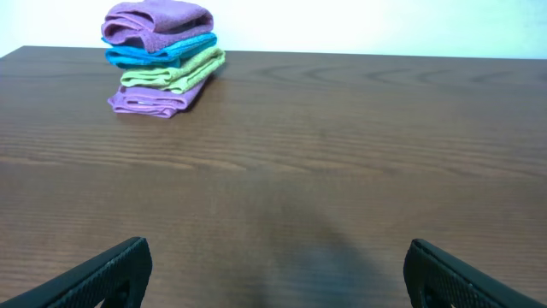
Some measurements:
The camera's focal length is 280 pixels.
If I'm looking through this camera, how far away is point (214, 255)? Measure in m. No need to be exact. 0.25 meters, roughly.
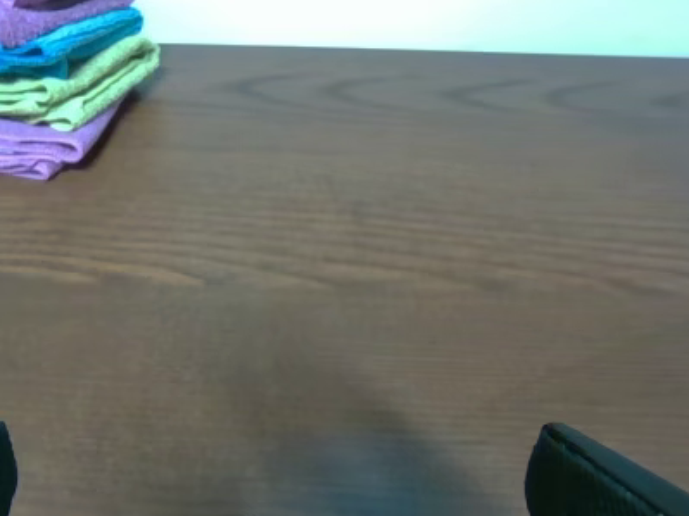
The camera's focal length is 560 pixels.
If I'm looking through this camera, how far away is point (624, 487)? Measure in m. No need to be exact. 0.08 meters, roughly.
